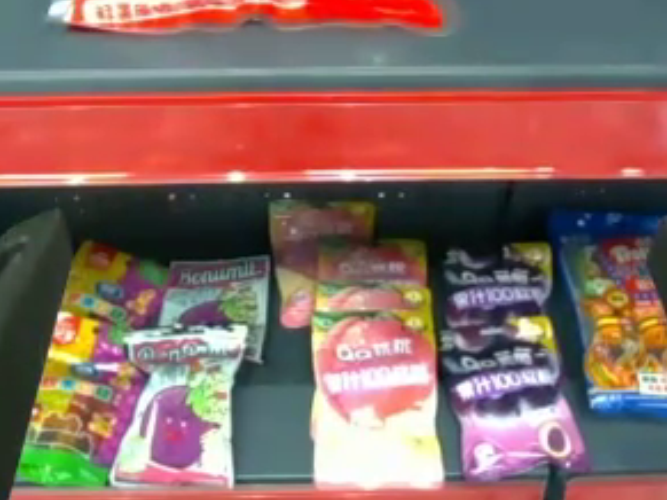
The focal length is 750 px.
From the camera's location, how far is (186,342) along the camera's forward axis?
687 millimetres

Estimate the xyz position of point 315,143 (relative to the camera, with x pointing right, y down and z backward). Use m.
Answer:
(-0.008, -0.046, -0.333)

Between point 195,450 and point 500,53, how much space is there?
43.2 cm

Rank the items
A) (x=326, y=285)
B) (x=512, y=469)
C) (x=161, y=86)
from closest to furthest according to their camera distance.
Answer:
(x=161, y=86) < (x=512, y=469) < (x=326, y=285)

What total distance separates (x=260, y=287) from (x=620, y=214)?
388mm

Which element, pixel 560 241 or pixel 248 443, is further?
pixel 560 241

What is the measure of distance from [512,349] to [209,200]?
33.9 cm

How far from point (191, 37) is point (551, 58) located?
164 millimetres

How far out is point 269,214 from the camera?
0.785m

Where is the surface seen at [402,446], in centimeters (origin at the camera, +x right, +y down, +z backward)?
(5.9, 17.1, -64.8)

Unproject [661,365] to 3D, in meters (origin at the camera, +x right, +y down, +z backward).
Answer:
(0.297, 0.106, -0.689)

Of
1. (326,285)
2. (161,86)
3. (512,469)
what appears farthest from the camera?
(326,285)

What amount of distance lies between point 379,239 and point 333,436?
0.786 feet

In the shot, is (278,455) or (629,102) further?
(278,455)

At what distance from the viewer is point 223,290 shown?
749mm

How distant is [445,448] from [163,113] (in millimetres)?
438

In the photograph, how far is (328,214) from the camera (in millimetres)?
794

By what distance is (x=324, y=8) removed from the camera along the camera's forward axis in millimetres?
359

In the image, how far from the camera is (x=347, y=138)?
0.333 meters

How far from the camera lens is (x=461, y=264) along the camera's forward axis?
77.7cm

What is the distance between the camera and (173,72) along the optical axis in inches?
12.87

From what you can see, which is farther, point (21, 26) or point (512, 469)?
point (512, 469)

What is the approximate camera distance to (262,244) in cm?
80.5
